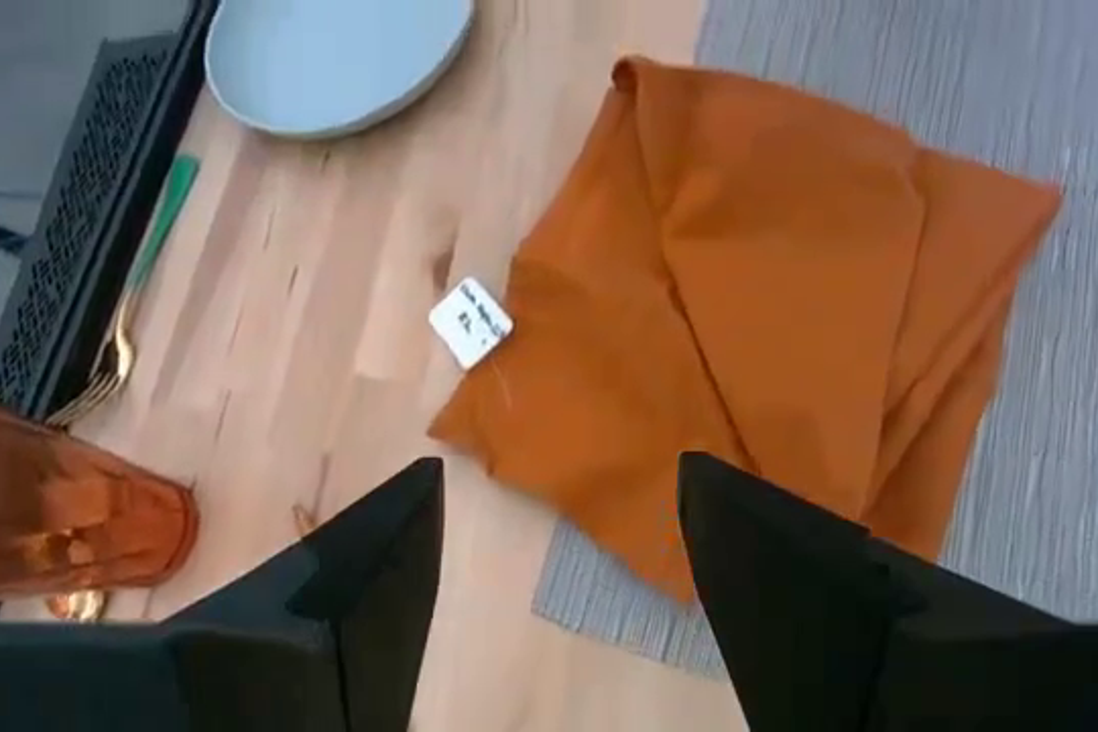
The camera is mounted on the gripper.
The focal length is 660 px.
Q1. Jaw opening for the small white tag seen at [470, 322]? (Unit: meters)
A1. In reality, the small white tag seen at [470, 322] is 0.036 m wide.

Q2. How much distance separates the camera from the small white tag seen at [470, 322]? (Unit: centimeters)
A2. Along the camera's viewing axis, the small white tag seen at [470, 322] is 36.4 cm out.

